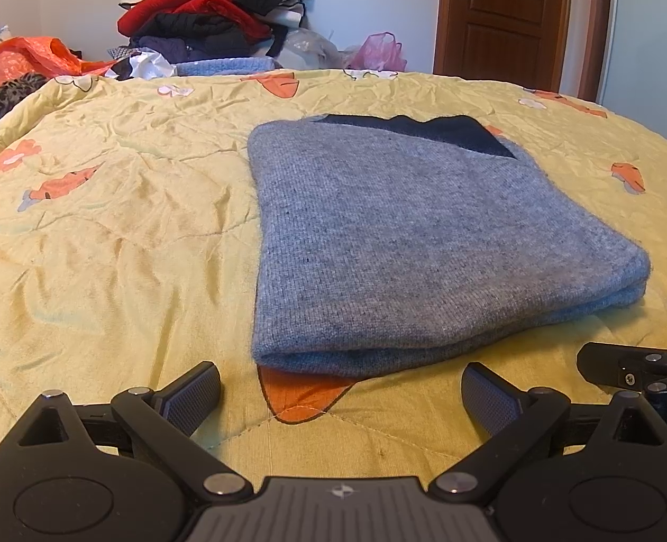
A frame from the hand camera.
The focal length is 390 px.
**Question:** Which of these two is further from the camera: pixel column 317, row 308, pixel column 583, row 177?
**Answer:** pixel column 583, row 177

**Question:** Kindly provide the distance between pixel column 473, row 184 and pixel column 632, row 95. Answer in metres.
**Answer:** 1.327 meters

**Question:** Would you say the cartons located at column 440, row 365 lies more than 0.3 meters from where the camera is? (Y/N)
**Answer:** No cartons in view, so I can't say.

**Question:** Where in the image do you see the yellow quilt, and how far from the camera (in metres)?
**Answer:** column 99, row 237, 0.220 meters

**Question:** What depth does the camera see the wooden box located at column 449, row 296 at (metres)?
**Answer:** I can't see the wooden box here.

